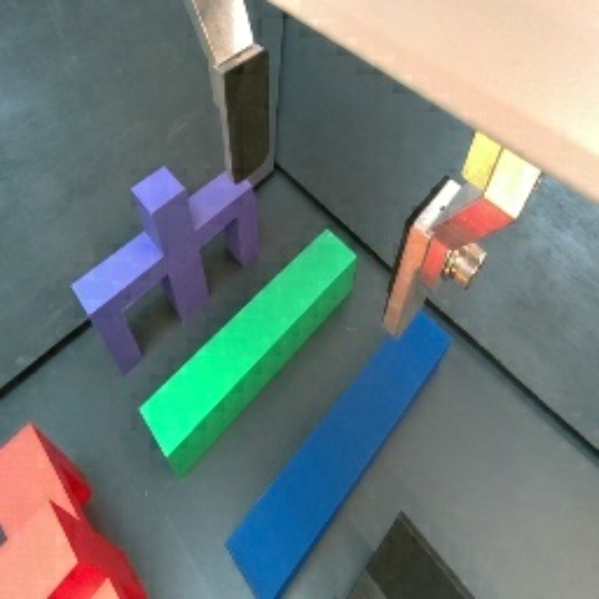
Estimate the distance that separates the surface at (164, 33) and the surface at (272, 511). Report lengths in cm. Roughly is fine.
35 centimeters.

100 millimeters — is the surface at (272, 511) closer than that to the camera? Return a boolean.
False

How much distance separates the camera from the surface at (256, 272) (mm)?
367 millimeters.

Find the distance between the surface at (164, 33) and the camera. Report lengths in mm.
360 millimeters.

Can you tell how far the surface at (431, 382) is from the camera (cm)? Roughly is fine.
31 centimeters.

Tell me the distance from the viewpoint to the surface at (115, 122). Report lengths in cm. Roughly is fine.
34 centimeters.

